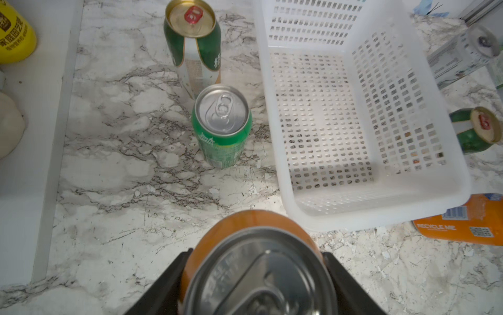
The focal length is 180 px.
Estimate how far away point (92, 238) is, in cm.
22.3
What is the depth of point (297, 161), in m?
0.299
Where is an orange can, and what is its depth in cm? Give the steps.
Location: (255, 269)
Edges: (187, 261), (322, 262)
Apparent size = sqrt((322 - 187)**2 + (262 - 261)**2) = 135 px
Real size ~ 5.3 cm
Depth = focal length * real size / apparent size = 180 * 5.3 / 135 = 7.1 cm
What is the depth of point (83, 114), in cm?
25.6
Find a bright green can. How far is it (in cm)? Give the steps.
Location: (220, 112)
Edges: (195, 134), (251, 115)
Apparent size = sqrt((251 - 195)**2 + (134 - 115)**2) = 59 px
Real size ~ 5.9 cm
Depth = focal length * real size / apparent size = 180 * 5.9 / 59 = 18.0 cm
